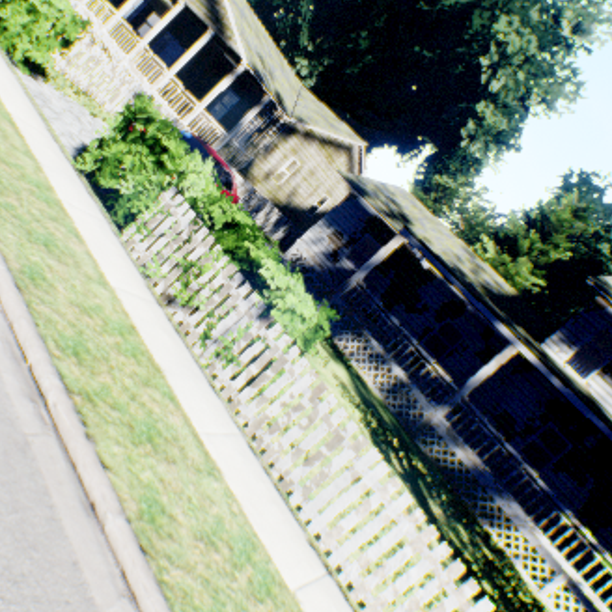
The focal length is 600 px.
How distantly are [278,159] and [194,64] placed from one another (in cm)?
635

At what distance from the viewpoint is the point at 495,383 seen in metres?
24.0

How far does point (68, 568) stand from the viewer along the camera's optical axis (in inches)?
158

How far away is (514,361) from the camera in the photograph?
23.9 metres

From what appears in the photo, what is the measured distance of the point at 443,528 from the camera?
1407 cm

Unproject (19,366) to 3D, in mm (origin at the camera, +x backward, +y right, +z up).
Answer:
(-4949, -2430, -494)

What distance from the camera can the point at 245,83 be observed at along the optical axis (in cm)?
2766

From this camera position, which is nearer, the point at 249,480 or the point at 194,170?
the point at 249,480

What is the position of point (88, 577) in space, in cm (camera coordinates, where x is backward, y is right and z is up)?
(-411, -145, -175)

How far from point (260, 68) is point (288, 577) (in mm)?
20564

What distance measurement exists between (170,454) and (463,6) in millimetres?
53773

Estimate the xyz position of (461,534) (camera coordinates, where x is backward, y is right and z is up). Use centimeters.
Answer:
(-1531, 349, -512)

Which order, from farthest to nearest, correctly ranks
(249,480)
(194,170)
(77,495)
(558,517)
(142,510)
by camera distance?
(558,517) > (194,170) > (249,480) > (142,510) > (77,495)

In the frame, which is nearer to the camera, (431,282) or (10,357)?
(10,357)

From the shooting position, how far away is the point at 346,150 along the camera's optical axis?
3089 centimetres

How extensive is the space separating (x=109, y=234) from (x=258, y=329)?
2.86 meters

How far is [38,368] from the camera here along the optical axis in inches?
198

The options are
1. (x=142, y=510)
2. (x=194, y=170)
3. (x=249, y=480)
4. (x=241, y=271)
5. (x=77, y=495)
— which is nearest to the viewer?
(x=77, y=495)

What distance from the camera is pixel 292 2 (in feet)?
176

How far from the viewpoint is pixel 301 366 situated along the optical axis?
309 inches

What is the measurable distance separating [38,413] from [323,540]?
3898 mm

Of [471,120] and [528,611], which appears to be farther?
[471,120]

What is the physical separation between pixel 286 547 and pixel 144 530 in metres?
2.30
